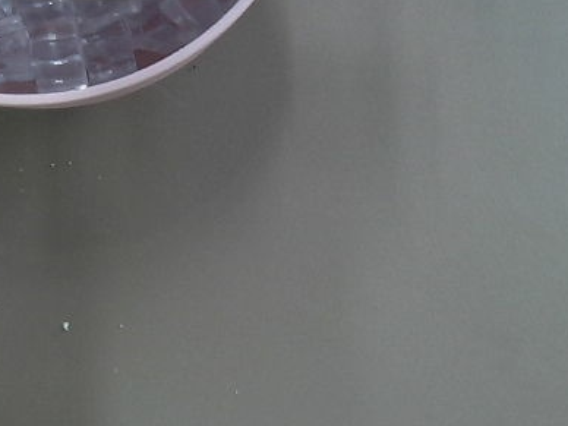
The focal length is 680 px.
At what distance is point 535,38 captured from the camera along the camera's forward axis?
340 mm

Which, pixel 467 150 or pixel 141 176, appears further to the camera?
pixel 467 150

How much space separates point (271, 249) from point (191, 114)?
0.073 metres

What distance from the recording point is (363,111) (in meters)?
0.326

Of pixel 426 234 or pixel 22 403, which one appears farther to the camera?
pixel 426 234

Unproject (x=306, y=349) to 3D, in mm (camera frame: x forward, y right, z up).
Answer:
(314, 10, -63)

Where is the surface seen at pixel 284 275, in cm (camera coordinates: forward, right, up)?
(31.5, 0.0, -2.9)

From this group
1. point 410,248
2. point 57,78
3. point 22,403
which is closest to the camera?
point 57,78

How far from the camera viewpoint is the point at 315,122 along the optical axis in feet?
1.056

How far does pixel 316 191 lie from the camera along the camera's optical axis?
1.050ft

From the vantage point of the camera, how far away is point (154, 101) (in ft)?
1.024

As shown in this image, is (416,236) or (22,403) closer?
(22,403)

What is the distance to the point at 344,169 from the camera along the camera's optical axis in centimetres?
32.2

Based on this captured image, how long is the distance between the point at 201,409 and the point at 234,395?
16 mm

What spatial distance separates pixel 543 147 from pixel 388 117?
7.6 centimetres

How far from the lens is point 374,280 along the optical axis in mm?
321

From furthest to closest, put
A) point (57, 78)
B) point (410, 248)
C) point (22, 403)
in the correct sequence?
point (410, 248) → point (22, 403) → point (57, 78)

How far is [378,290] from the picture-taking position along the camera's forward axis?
0.321 meters

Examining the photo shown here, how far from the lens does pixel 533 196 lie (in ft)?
1.096

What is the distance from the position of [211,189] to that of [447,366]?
137 mm

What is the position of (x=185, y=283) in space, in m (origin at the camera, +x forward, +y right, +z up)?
(0.308, -0.045, -0.032)

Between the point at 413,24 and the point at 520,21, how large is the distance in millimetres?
52

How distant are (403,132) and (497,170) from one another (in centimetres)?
4.8
